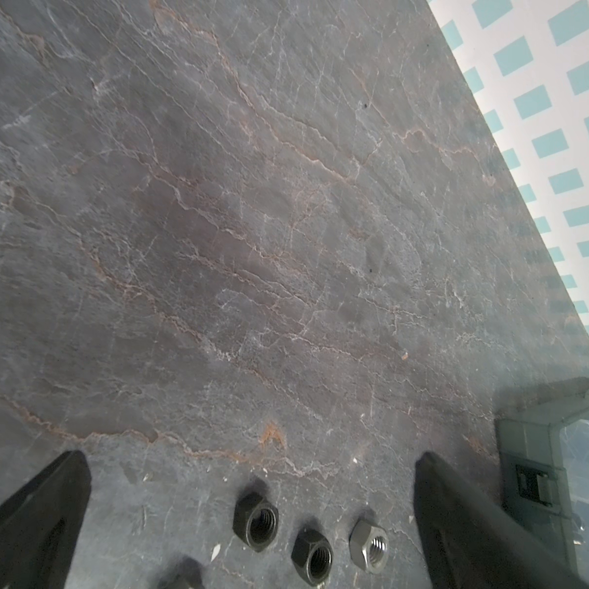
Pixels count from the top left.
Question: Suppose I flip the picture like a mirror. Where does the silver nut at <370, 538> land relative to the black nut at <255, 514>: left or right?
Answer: Left.

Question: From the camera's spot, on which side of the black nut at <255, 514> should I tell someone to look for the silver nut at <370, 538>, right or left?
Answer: Right.

